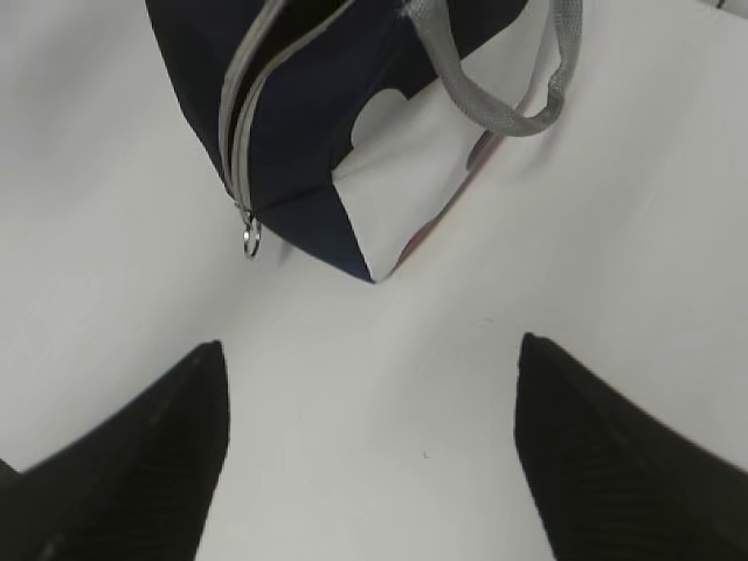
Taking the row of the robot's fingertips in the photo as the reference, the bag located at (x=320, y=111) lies above it.
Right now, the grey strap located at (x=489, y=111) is 8.3 in from the gripper tips.
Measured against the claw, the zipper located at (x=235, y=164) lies left.
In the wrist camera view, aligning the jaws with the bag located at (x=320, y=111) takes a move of 0.8 in left and 1.0 in up.
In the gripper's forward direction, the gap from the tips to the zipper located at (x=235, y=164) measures 7.6 in.
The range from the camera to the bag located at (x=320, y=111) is 10.5 in.
